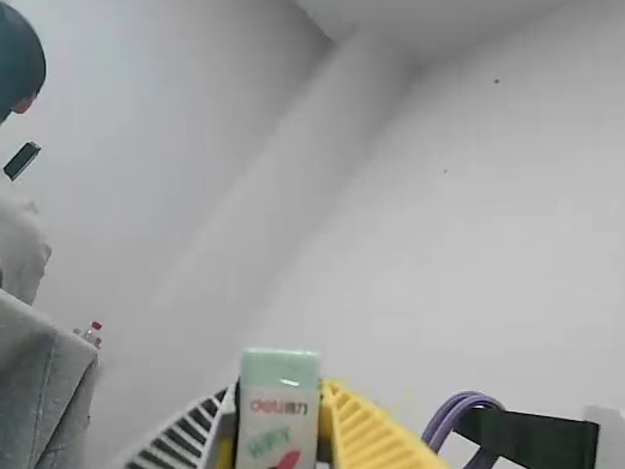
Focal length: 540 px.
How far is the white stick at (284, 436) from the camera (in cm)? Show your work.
Real size ~ 2.0 cm
Edge pixels: (236, 433), (317, 438)
Apparent size = sqrt((317 - 236)**2 + (438 - 433)**2) = 81 px
Distance = focal length * real size / apparent size = 540 * 2.0 / 81 = 13.3 cm
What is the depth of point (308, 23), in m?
2.26
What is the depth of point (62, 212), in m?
1.82
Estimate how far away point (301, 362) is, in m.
0.14
